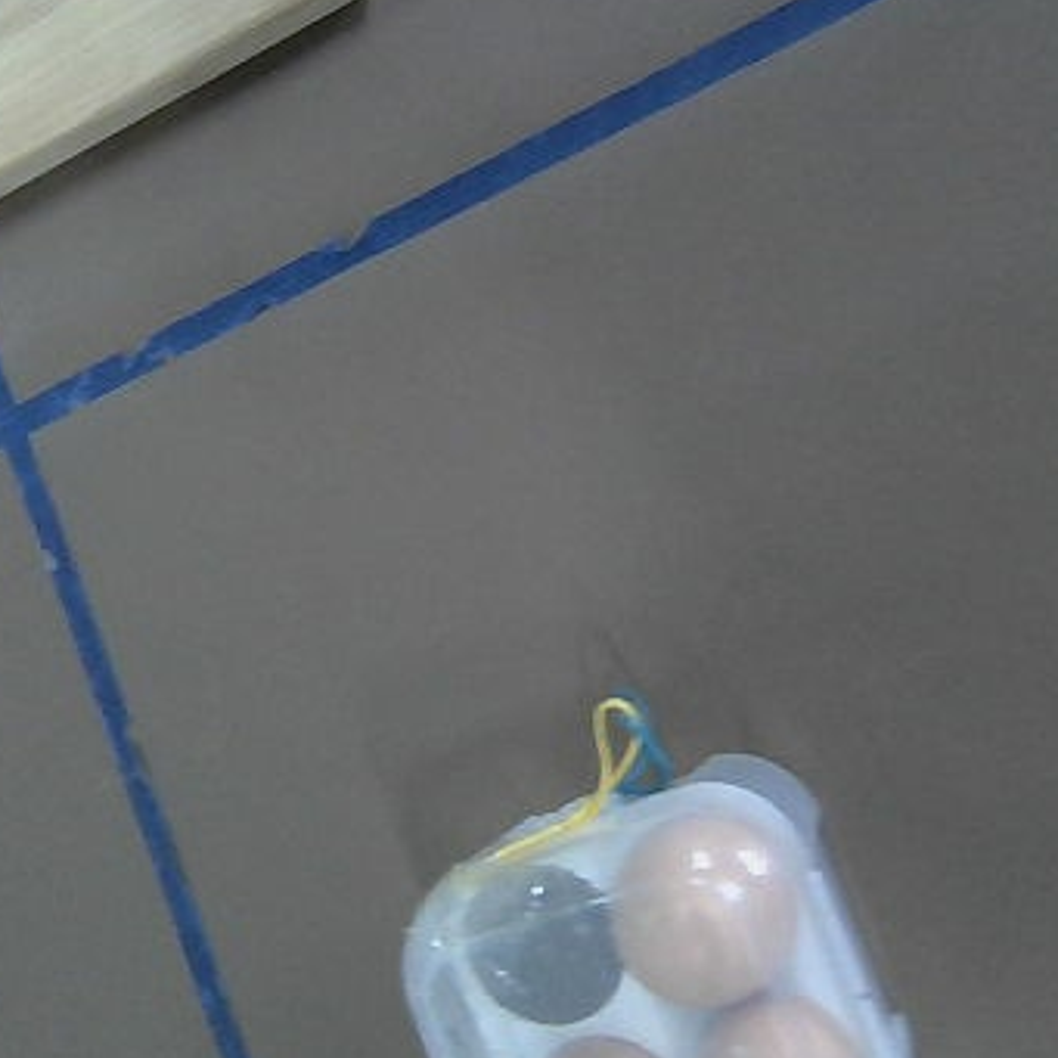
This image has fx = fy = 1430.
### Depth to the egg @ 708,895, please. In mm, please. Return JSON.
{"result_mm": 322}

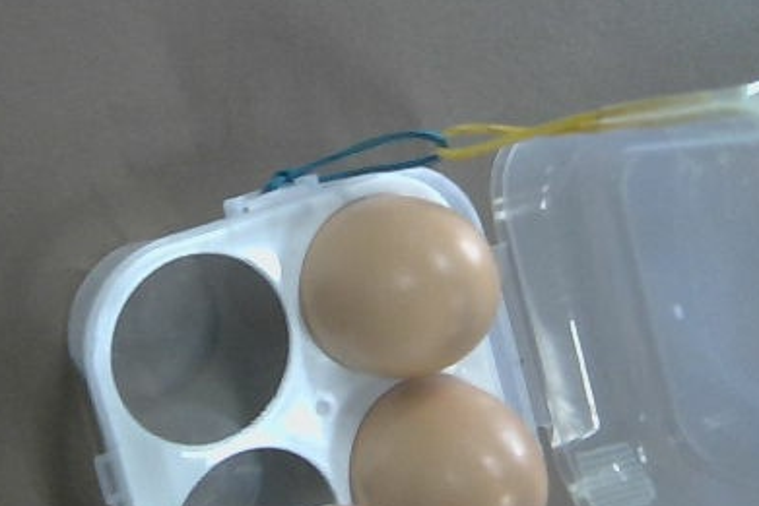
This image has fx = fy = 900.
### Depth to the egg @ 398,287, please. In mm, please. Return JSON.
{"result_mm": 200}

